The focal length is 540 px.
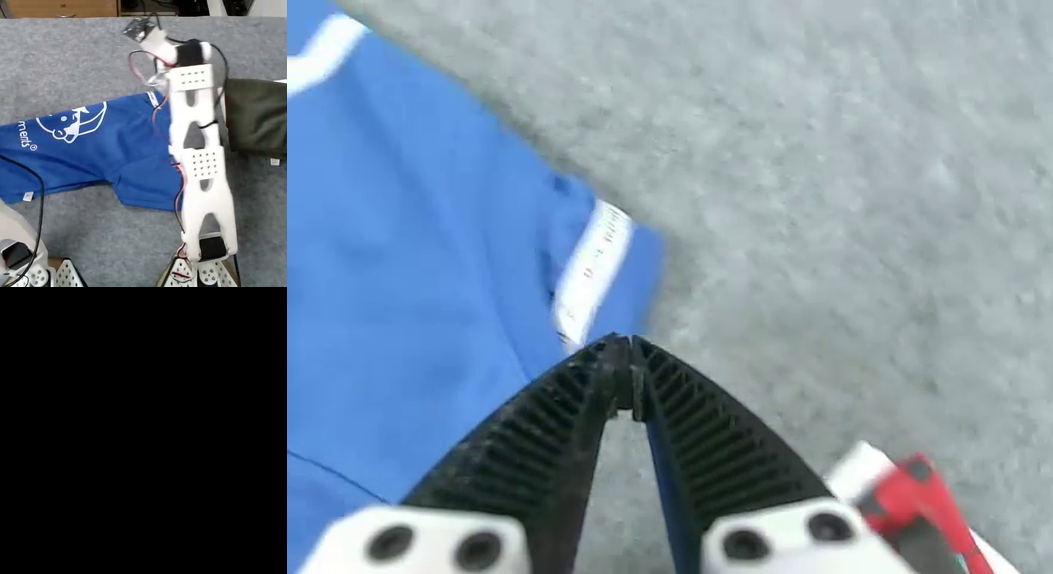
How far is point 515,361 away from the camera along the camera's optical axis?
198mm

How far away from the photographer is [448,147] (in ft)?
0.60

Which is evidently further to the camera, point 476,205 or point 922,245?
point 922,245

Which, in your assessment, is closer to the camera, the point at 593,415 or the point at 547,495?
the point at 547,495

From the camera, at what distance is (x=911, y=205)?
219mm

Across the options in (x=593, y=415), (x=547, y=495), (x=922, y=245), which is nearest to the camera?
(x=547, y=495)

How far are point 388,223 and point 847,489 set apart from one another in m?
0.20

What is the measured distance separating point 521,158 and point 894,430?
0.19 m

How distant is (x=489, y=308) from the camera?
19.3 cm

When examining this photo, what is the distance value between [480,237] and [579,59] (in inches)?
2.75

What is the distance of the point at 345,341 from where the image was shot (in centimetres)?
18.7

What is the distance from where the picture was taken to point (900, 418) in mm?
235

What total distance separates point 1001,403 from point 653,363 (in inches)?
7.78

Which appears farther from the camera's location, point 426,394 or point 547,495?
point 426,394

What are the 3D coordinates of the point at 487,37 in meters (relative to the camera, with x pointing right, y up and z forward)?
(-0.057, 0.079, 0.179)

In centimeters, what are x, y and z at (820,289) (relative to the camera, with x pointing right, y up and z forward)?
(6.3, -0.4, 21.7)

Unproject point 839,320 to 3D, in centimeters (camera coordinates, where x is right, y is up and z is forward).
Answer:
(7.2, -1.7, 22.1)

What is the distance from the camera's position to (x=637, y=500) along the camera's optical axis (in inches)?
8.55

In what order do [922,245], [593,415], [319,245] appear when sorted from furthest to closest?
[922,245] → [319,245] → [593,415]

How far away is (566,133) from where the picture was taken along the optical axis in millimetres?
188

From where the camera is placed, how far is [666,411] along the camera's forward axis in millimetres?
106

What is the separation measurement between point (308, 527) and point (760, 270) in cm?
19.1

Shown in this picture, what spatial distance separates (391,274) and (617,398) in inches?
4.18
